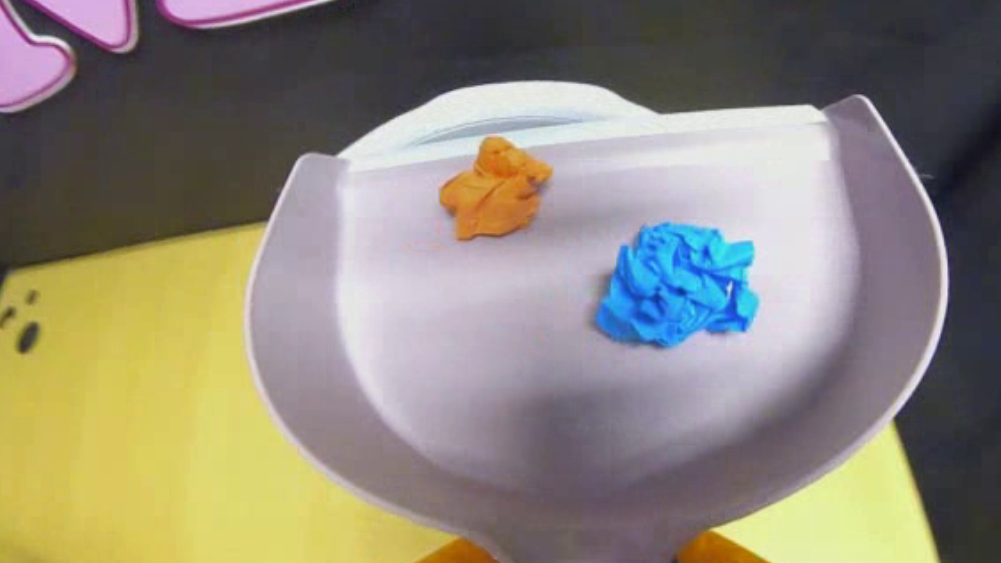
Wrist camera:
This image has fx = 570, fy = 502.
- In the frame, which way do you look from the orange wad at pixel <497, 189> to find the blue wad at pixel <677, 287>: down or up?
- Down
- Looking at this image, is the blue wad at pixel <677, 287> too wide for a gripper whose fingers open to 0.07 m? Reply YES or NO.
- NO
- I need the orange wad at pixel <497, 189> at the blue wad at pixel <677, 287>. Do I move it left or right in the picture?
- Right
